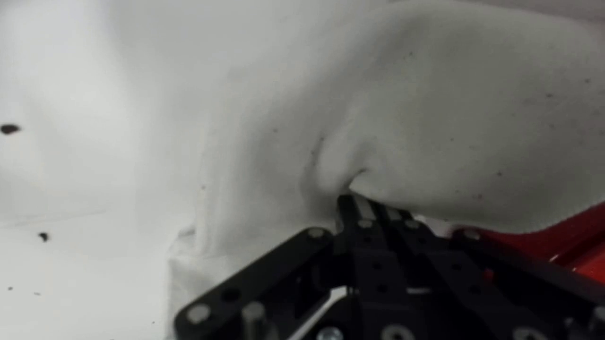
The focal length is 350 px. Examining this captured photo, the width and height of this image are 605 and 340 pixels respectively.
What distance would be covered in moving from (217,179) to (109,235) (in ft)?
0.20

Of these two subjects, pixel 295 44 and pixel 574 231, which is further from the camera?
pixel 574 231

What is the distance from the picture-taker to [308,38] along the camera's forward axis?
0.438 feet

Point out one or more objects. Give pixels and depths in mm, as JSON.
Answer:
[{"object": "tea towel", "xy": [449, 118], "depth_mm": 140}]

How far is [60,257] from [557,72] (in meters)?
0.22

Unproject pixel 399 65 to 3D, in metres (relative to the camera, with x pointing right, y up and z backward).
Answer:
(0.038, 0.041, -0.135)

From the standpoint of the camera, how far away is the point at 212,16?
123mm

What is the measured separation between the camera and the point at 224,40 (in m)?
0.13

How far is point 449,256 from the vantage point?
0.10 meters

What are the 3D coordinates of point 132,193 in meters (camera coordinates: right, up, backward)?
(-0.076, -0.011, -0.155)

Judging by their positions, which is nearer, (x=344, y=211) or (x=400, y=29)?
(x=400, y=29)

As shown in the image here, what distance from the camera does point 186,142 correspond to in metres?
0.15

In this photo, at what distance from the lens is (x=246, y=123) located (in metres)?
0.14

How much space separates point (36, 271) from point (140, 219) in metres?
0.06

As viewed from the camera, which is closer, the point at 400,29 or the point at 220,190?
the point at 400,29

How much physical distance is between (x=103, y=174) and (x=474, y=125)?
0.505 ft

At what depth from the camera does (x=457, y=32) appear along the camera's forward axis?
128 millimetres

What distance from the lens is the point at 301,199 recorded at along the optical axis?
0.529 feet
